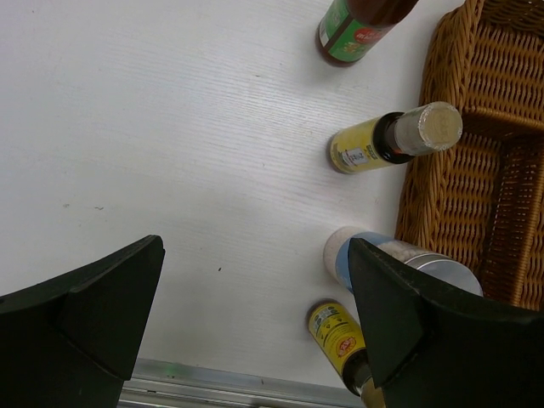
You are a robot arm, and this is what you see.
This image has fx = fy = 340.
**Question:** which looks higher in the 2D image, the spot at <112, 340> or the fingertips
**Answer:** The fingertips are higher in the 2D image.

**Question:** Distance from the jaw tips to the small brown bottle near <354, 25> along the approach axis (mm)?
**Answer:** The small brown bottle near <354, 25>: 189 mm.

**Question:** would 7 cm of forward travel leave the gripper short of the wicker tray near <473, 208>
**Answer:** Yep.

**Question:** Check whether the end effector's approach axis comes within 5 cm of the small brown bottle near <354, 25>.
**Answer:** Nope.

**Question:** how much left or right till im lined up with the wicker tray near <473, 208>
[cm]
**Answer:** Estimate: 22.3 cm to the right.

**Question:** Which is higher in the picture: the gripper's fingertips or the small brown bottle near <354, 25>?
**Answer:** In the picture, the small brown bottle near <354, 25> appears higher than the gripper's fingertips.

